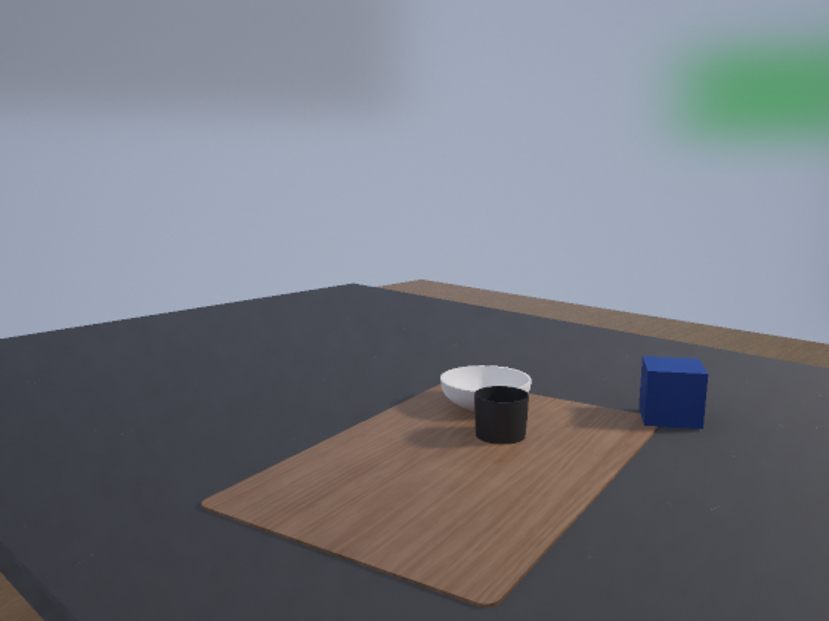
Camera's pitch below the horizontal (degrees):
12
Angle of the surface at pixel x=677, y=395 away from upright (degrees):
0
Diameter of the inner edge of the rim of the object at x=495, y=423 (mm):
49
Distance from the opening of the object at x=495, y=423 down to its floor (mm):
33
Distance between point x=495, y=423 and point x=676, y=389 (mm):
185
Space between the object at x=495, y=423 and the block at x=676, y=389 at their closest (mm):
121
